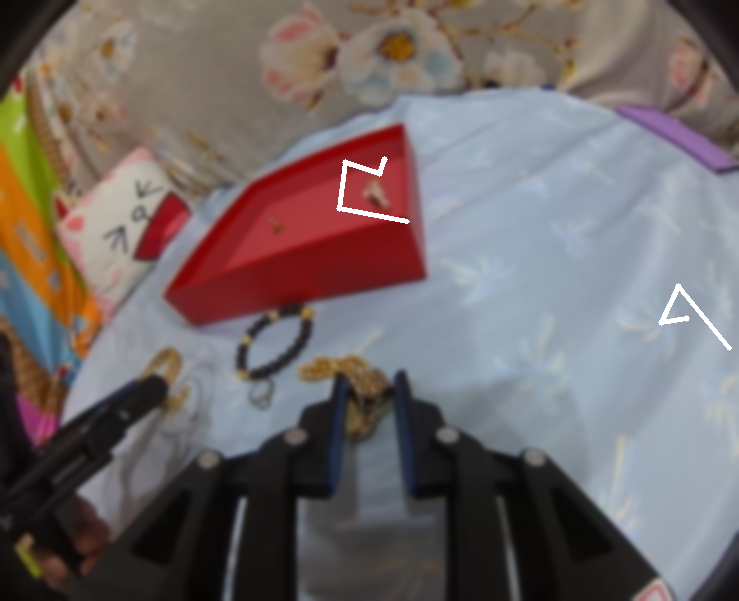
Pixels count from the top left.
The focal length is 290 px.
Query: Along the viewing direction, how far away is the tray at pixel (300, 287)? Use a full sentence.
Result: Looking through the camera, the tray at pixel (300, 287) is about 198 millimeters away.
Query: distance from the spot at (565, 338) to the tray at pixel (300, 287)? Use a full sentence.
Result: The segment joining the spot at (565, 338) and the tray at pixel (300, 287) has a length of 169 millimeters.
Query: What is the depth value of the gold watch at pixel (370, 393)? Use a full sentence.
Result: The gold watch at pixel (370, 393) has a depth from the camera of 129 millimeters.
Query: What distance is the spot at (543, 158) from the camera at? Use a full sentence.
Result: In camera coordinates, the spot at (543, 158) has a depth of 238 millimeters.
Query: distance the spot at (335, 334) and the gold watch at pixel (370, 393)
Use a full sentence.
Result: distance from the spot at (335, 334) to the gold watch at pixel (370, 393) is roughly 61 millimeters
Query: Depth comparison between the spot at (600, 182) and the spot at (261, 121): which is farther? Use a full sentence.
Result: Of the spot at (600, 182) and the spot at (261, 121), the more remote from the camera is the spot at (261, 121).
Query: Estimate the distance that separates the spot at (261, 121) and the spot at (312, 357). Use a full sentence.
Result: The vector from the spot at (261, 121) to the spot at (312, 357) has a length of 566 millimeters.
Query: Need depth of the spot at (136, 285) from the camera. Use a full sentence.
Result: The estimated depth of the spot at (136, 285) from the camera is 498 millimeters.
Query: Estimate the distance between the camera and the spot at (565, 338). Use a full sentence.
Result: Along the camera's viewing axis, the spot at (565, 338) is 120 millimeters out.
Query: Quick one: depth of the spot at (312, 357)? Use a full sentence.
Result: The distance between the lens and the spot at (312, 357) is 176 millimeters.
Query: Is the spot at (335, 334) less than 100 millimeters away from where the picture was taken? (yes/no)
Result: no
